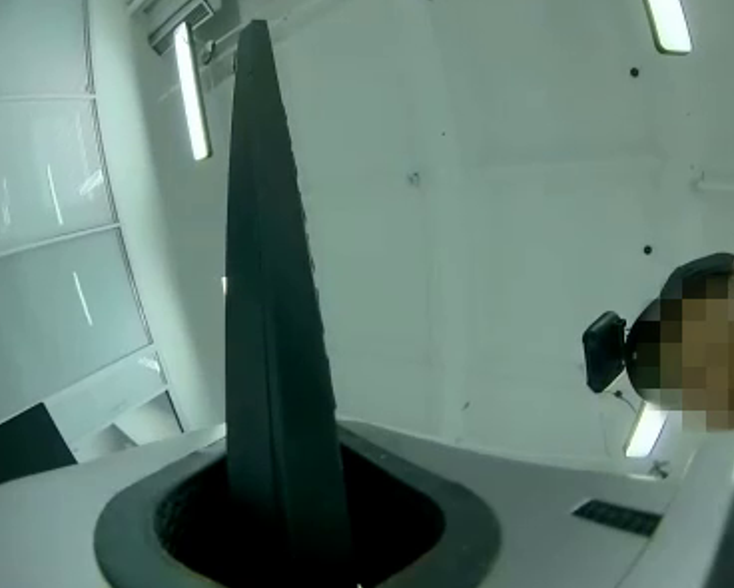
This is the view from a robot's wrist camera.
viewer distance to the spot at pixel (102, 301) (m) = 2.02
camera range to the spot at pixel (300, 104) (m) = 2.28
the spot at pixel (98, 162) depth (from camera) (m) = 1.85
